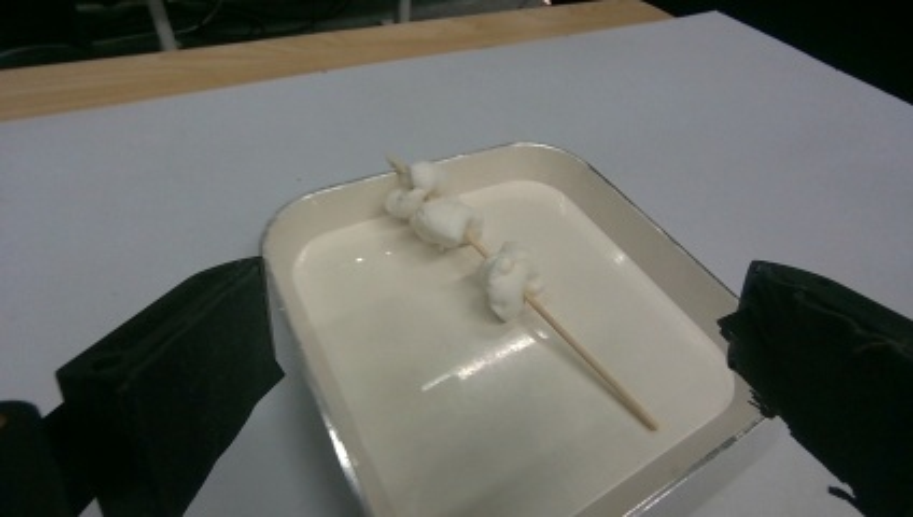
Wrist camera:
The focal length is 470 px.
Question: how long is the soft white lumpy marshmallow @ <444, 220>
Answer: Best guess, 3.0 centimeters.

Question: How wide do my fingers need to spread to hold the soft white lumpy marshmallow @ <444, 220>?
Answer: I'd estimate 2.0 centimeters.

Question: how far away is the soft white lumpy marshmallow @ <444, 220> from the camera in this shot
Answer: Around 19.2 centimeters.

